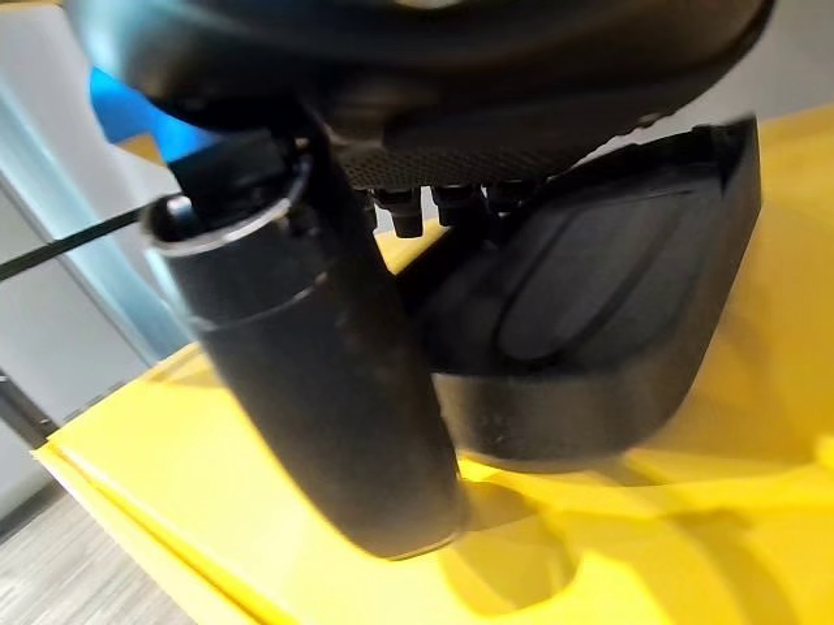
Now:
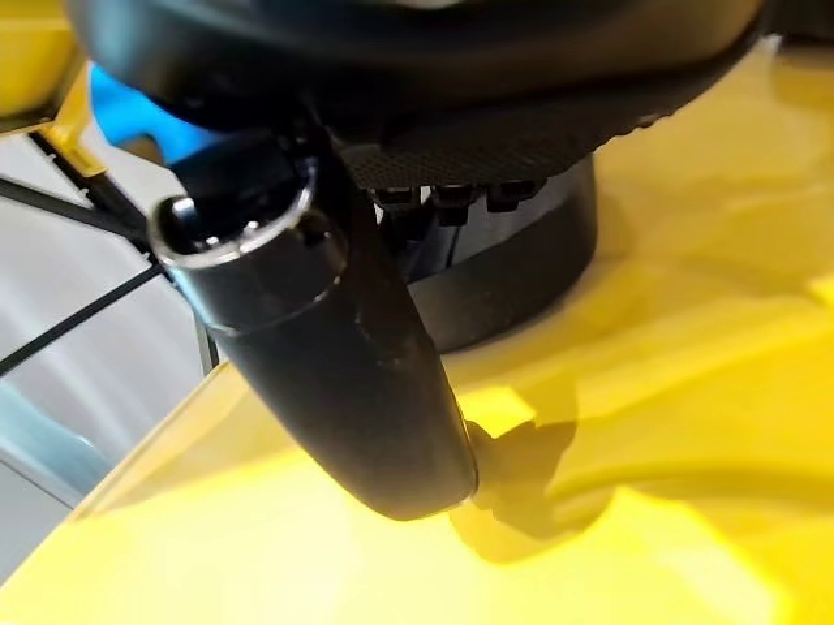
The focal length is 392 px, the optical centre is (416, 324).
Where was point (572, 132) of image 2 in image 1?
on the gripper
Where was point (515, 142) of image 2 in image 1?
on the gripper
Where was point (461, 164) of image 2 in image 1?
on the gripper
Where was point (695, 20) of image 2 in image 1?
on the gripper
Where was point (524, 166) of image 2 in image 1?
on the gripper
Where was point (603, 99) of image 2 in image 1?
on the gripper
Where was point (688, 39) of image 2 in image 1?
on the gripper
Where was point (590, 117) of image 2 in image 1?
on the gripper
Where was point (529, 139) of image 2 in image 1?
on the gripper
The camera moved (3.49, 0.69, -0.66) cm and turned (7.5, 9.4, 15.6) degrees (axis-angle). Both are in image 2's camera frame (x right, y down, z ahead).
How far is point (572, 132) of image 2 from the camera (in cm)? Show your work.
In image 1: it moves with the camera, so can't triangulate
Estimated depth ≈ 5.9 cm
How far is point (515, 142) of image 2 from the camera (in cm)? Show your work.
In image 1: it moves with the camera, so can't triangulate
Estimated depth ≈ 6.0 cm
